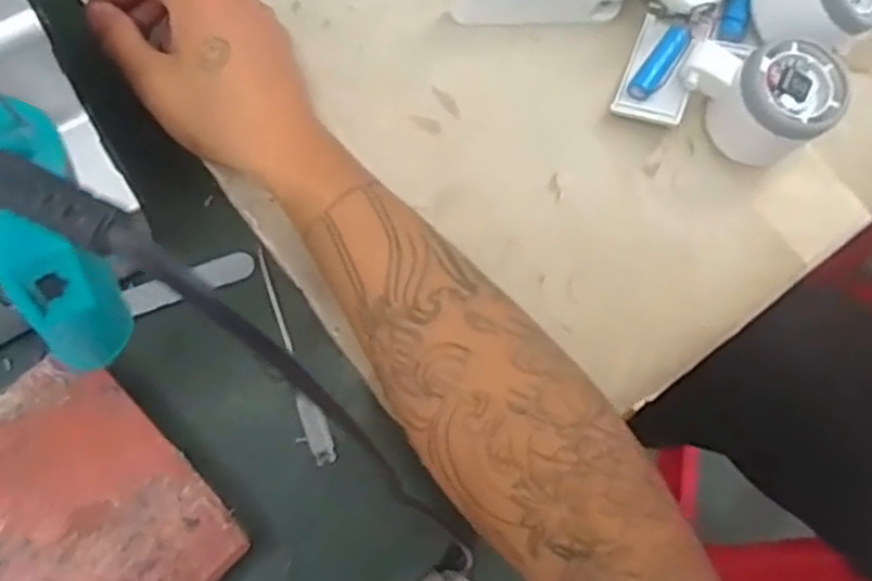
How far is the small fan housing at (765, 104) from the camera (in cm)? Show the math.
Opposite edges: (684, 82), (849, 82)
Real span: about 9.5 cm
Span in the image = 849 - 684 = 165 px
Focal length: about 800 px
Distance = focal length * real span / span in the image = 800 * 9.5 / 165 = 46.1 cm
